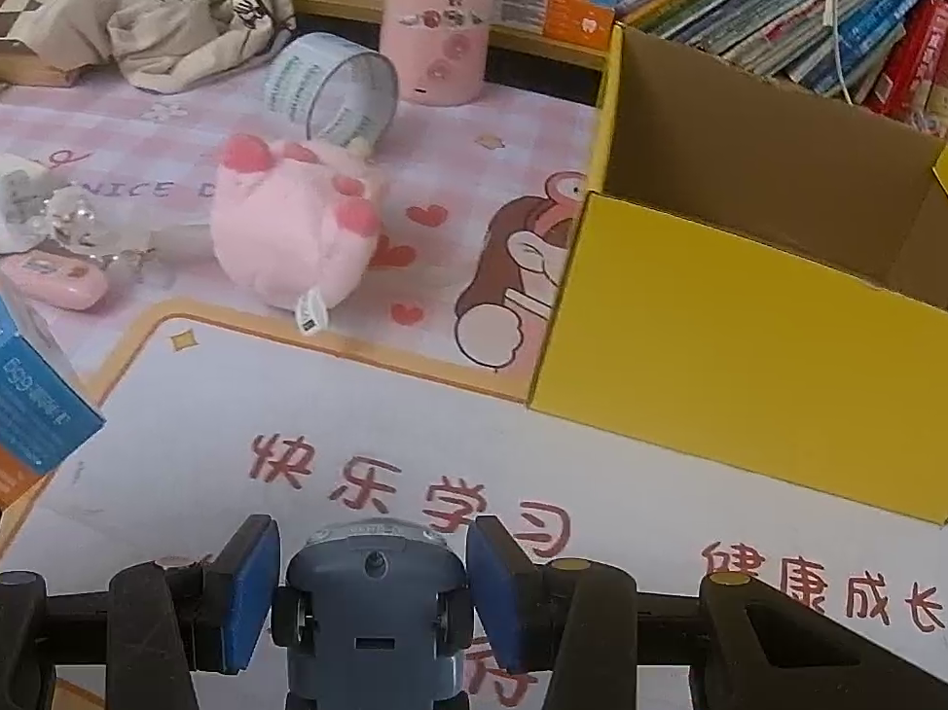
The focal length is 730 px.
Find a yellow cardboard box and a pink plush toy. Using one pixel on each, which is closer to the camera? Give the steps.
Yellow cardboard box: at (794, 289), depth ≈ 23.2 cm
Pink plush toy: at (297, 223), depth ≈ 32.0 cm
Comparison: 23.2 < 32.0
Answer: yellow cardboard box
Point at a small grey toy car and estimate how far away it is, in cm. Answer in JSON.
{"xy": [373, 610], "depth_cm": 13.1}
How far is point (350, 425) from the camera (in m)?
0.32
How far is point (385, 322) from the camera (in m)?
0.36
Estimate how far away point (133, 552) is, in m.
0.27
